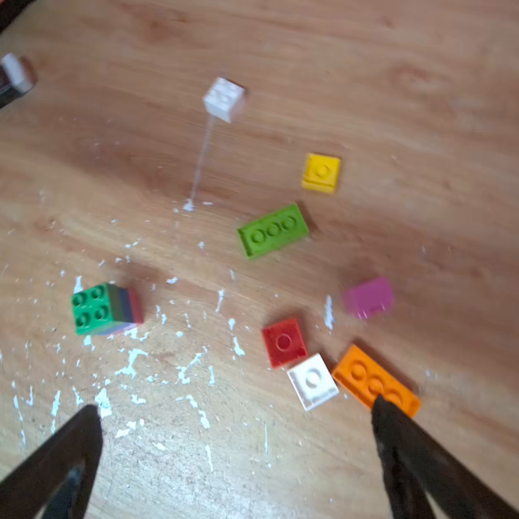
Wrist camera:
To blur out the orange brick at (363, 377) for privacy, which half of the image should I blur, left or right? right
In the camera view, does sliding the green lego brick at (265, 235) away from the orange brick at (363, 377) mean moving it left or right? left
